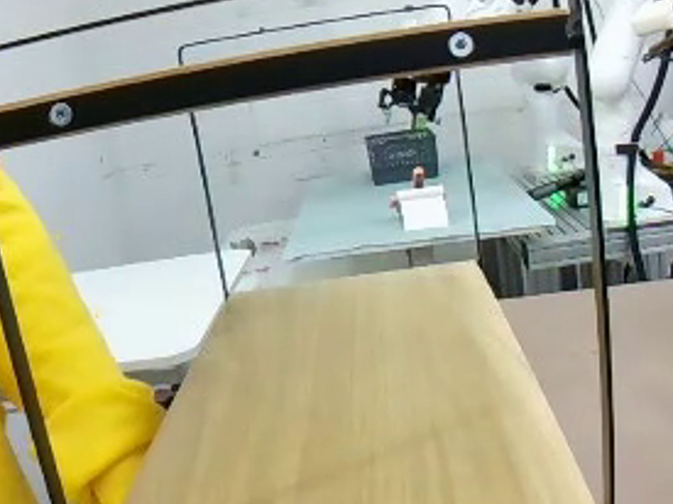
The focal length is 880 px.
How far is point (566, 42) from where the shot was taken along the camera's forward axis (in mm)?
267

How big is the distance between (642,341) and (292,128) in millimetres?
2701

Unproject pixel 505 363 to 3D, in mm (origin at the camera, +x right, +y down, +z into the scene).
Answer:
(91, 58, 465)

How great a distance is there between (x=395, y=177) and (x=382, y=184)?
0.04 metres

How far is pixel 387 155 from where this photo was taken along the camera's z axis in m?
2.47

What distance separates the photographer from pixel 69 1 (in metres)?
3.27

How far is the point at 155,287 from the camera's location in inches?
55.49

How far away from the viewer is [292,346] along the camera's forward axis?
0.54 m

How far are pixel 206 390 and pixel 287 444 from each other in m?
0.10

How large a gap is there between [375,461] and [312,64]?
0.18m

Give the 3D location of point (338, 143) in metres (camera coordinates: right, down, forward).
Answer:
(0.015, -0.435, 3.504)

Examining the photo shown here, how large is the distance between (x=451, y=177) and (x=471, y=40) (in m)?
2.28

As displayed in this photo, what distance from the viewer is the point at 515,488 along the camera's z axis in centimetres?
33.5

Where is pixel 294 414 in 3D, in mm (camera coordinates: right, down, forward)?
(-20, 82, 438)

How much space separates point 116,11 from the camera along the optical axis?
333.4cm

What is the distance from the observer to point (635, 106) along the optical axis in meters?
1.95

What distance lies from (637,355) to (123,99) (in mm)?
711

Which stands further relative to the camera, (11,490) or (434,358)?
(11,490)

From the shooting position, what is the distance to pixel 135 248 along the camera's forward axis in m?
3.53
